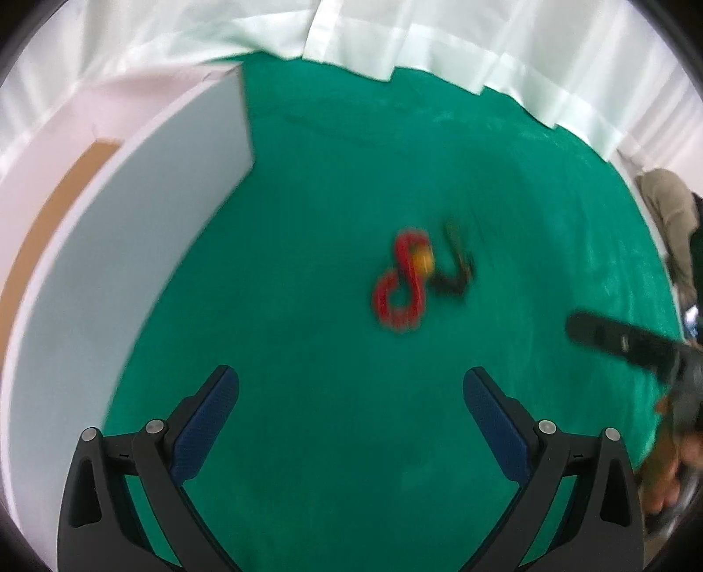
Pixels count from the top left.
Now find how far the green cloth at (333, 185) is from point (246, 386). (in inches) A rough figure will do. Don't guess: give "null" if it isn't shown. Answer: 6 inches
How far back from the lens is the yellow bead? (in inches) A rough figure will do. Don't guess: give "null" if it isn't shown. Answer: 7 inches
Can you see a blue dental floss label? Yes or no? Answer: no
